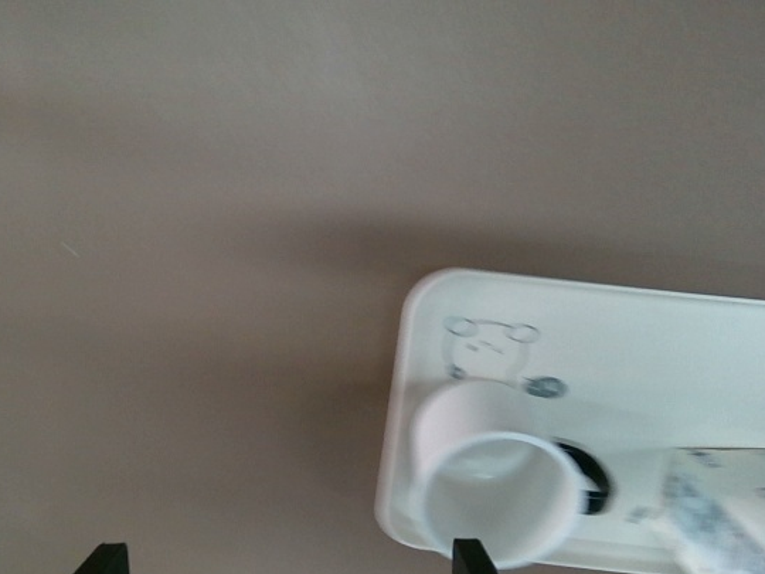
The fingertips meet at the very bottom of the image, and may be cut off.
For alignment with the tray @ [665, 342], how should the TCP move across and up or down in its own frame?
right by 23.2 cm and up by 4.7 cm
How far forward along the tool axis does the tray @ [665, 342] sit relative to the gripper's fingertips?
20.1 cm
